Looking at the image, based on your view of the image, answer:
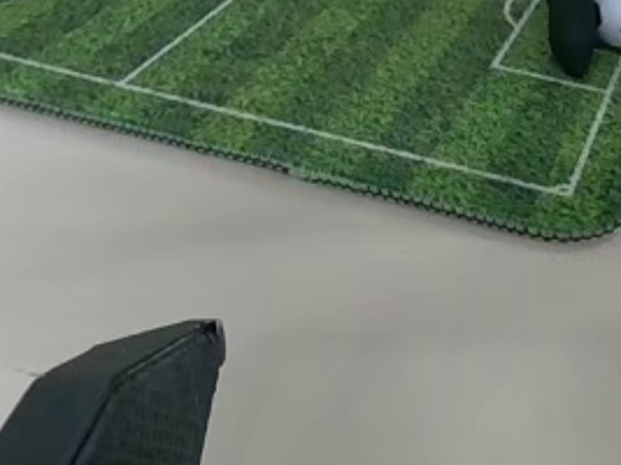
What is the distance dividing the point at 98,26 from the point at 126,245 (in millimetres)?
88

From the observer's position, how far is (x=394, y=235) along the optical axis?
181 millimetres

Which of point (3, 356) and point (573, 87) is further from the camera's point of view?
point (573, 87)

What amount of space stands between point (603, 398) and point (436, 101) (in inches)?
3.75

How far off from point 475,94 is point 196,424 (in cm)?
14.4

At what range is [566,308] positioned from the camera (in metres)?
0.163

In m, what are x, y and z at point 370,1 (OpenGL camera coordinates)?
(0.018, 0.064, -0.261)

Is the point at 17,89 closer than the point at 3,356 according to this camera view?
No

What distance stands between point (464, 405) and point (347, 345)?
23 mm

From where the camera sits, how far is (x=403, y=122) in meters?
0.211

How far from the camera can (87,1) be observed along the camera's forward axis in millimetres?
260

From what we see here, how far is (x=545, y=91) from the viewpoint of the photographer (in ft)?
0.730

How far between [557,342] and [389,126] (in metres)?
0.072

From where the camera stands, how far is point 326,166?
19.7 centimetres

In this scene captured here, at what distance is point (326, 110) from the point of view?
0.702 feet

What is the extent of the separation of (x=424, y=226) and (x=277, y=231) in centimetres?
2.9

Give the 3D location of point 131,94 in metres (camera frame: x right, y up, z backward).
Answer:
(-0.040, 0.031, -0.220)

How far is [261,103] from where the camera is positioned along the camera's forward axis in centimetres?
21.7

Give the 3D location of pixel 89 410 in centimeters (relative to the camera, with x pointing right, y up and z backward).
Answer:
(-1.7, -1.4, -7.6)

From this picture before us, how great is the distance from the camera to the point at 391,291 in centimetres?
16.8
